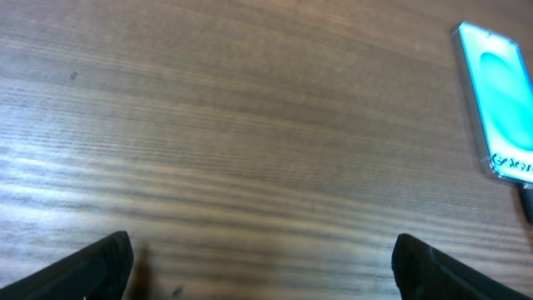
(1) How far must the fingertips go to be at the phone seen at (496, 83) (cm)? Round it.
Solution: 24 centimetres.
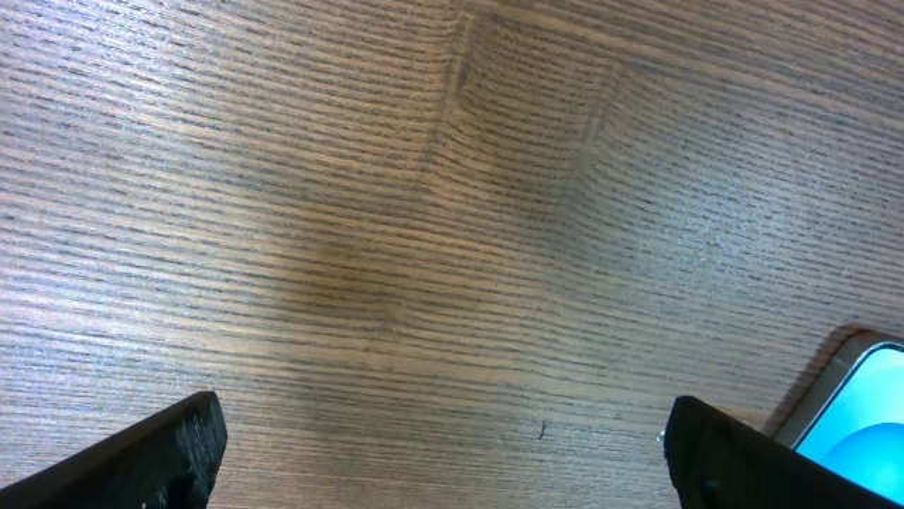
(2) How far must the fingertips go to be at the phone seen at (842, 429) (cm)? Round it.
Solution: 15 centimetres.
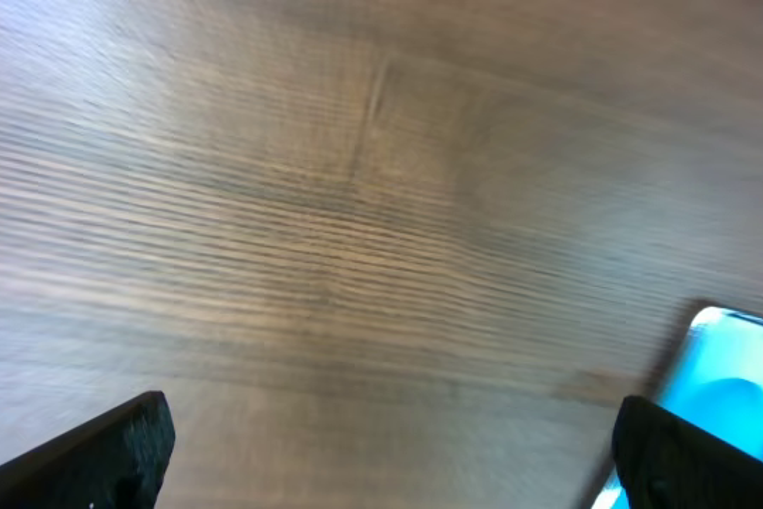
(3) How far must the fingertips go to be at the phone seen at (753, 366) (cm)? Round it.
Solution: 18 centimetres.
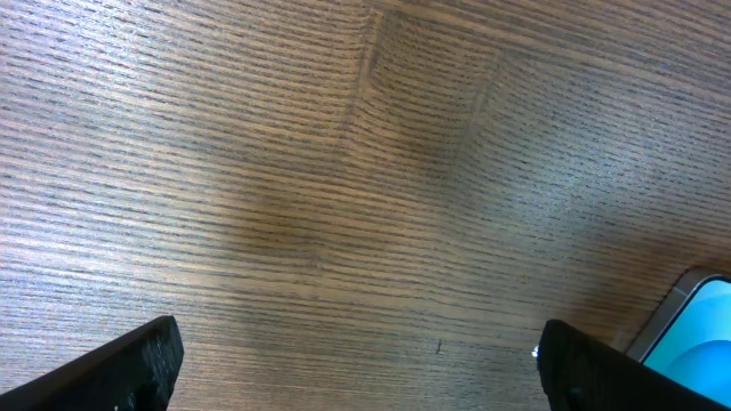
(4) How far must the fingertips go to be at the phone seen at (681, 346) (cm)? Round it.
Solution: 15 centimetres.
